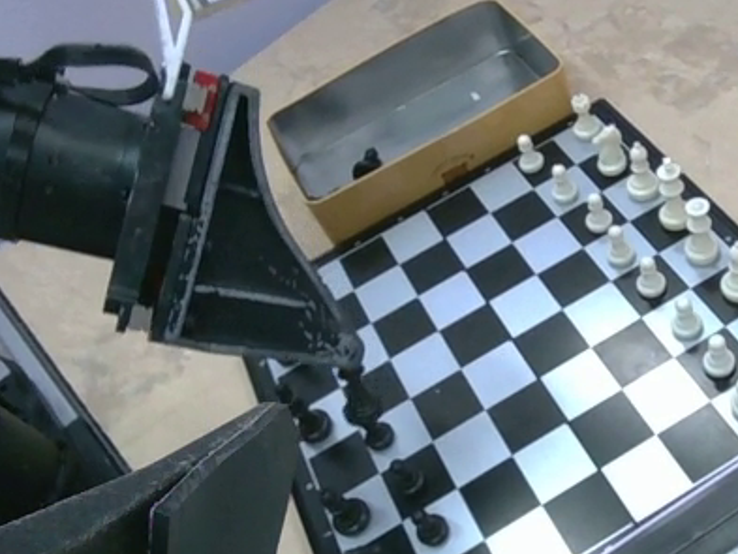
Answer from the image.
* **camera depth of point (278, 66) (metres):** 0.739
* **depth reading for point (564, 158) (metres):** 0.514
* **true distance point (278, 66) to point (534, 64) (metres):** 0.247
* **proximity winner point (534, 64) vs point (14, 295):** point (534, 64)
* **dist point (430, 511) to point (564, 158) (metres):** 0.243
